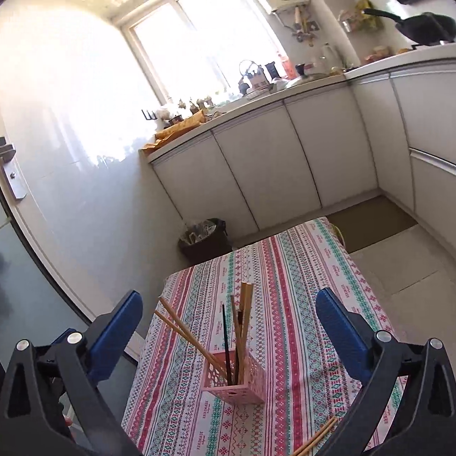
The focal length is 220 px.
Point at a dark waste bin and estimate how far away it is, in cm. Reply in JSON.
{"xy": [215, 246], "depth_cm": 108.3}
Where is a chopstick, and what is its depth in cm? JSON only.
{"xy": [211, 358], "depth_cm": 31.2}
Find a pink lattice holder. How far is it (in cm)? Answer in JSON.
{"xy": [252, 391], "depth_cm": 26.1}
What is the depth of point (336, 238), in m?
0.580
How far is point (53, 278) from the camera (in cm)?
35.4
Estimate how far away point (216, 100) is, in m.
1.463
